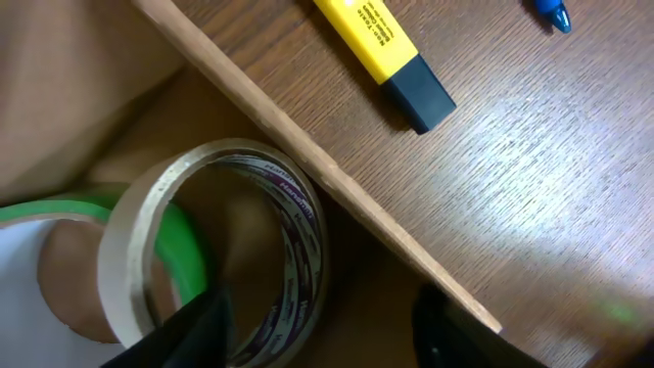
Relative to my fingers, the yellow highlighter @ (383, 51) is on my right.
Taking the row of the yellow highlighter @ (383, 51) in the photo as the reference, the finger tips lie below it.
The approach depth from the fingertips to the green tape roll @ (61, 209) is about 34 mm.
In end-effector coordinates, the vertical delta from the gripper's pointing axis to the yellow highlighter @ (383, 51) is 60 mm up.
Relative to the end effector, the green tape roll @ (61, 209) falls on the left.
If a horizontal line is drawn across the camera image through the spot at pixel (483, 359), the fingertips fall above it.
